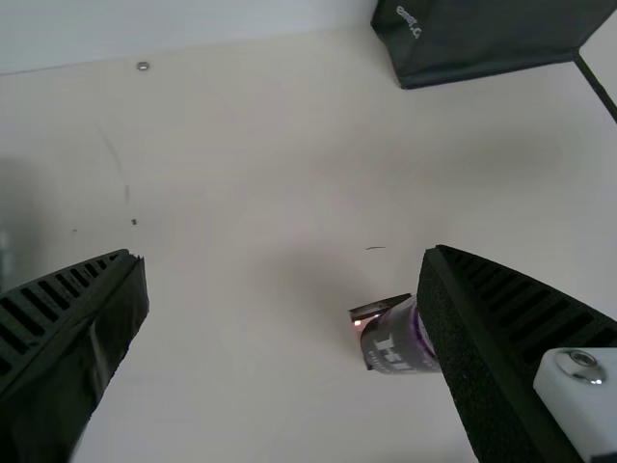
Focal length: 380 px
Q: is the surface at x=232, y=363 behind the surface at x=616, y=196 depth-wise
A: No
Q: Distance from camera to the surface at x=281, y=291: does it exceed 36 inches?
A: No
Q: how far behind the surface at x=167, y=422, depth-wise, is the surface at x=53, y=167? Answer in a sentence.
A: The difference in camera distance, the surface at x=53, y=167 minus the surface at x=167, y=422, is 2.9 inches.
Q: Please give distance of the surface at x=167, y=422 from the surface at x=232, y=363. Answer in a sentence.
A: Measured point to point, the surface at x=167, y=422 and the surface at x=232, y=363 are 2.9 inches apart.
